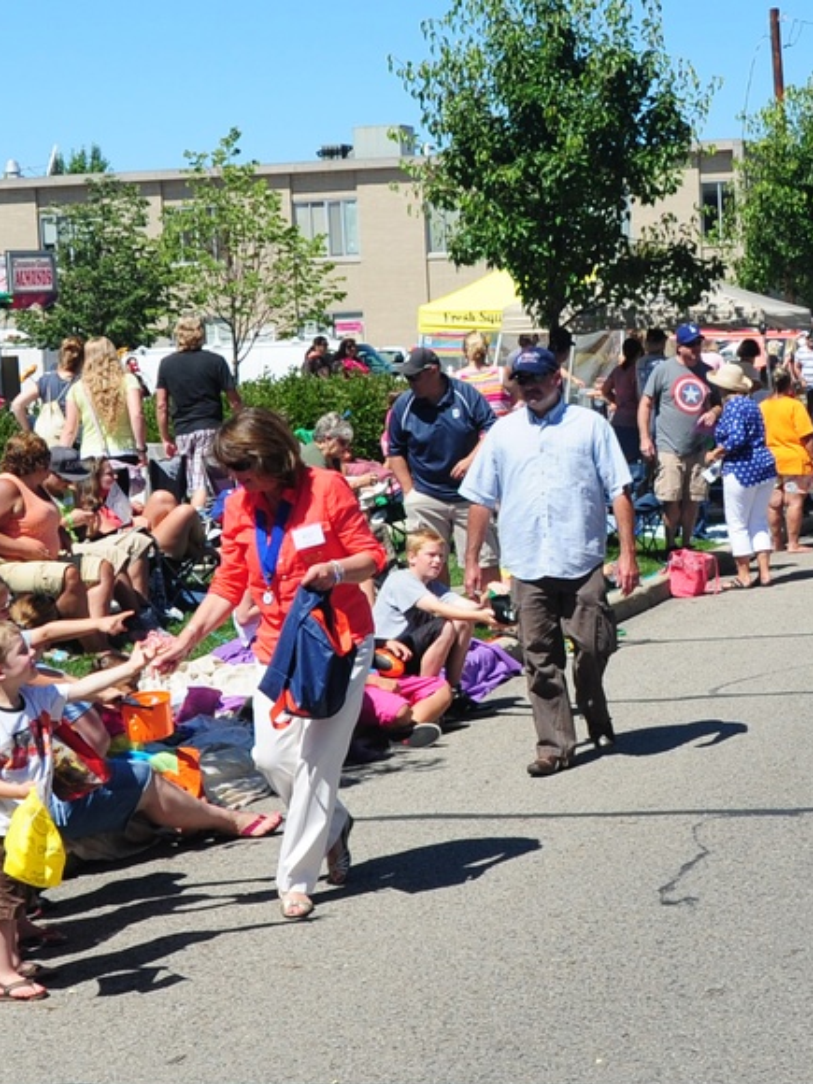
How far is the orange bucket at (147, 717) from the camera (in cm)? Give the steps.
Edge pixels: (146, 690), (146, 744)
Physical size ≈ 24.4 cm
Apparent size = 744 - 690 = 54 px
Focal length ≈ 1950 px
Distance = focal length · physical size / apparent size = 1950 · 24.4 / 54 = 881.1 cm
